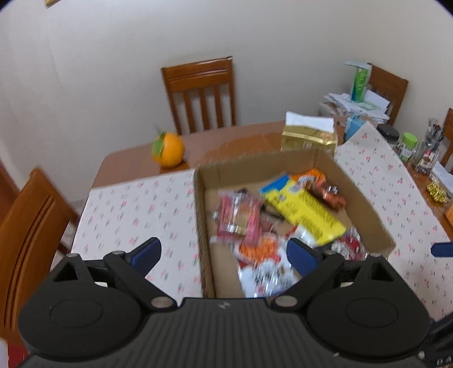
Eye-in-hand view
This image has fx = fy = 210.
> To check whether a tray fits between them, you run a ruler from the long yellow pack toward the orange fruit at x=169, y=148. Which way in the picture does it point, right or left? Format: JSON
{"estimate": "left"}
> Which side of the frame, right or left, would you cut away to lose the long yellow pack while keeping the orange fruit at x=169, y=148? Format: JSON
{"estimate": "right"}
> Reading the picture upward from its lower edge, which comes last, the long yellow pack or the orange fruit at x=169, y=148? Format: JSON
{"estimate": "the orange fruit"}
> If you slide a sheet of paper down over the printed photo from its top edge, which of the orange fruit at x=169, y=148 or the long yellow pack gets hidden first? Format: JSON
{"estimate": "the orange fruit"}
